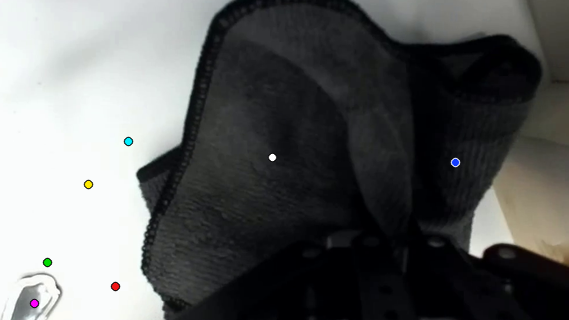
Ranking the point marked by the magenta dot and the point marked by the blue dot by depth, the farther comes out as the point marked by the magenta dot.
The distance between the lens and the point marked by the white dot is 13.6 centimetres.
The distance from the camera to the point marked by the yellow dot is 20.1 centimetres.
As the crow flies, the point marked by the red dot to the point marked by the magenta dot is 4.0 centimetres.
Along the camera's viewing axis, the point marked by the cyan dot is 19.8 centimetres out.
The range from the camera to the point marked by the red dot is 21.3 centimetres.
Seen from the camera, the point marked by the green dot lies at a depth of 20.7 centimetres.
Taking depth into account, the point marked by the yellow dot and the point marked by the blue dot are 16.1 centimetres apart.
